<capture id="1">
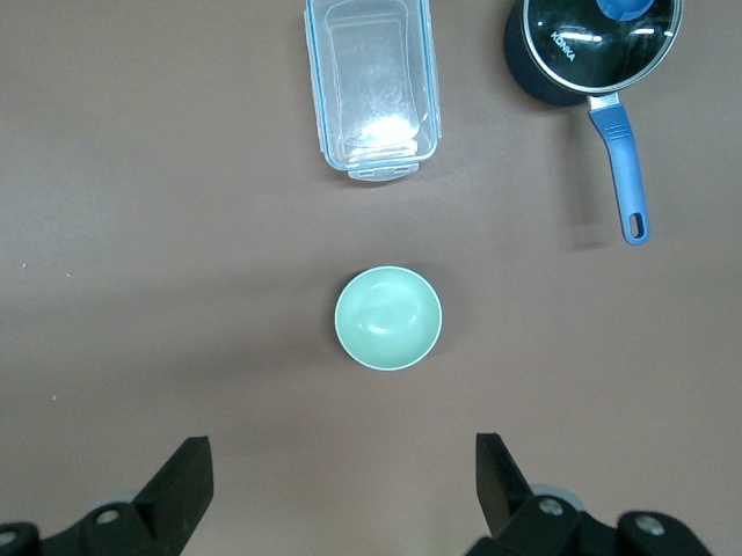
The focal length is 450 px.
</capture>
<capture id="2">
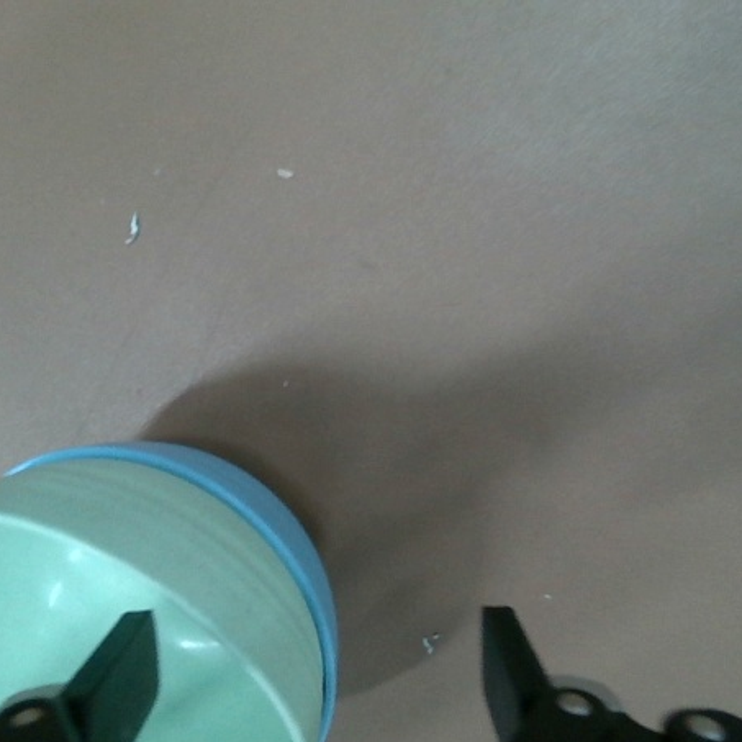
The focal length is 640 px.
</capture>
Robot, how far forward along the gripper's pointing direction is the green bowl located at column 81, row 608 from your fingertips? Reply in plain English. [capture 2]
Close to 55mm.

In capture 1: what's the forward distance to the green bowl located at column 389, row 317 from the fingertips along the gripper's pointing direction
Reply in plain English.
The green bowl located at column 389, row 317 is 440mm ahead.

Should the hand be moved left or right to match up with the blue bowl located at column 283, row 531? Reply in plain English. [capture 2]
That's left.

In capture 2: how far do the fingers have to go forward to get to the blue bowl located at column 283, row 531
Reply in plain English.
Something like 18mm.

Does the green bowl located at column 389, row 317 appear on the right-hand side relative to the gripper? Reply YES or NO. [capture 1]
YES.

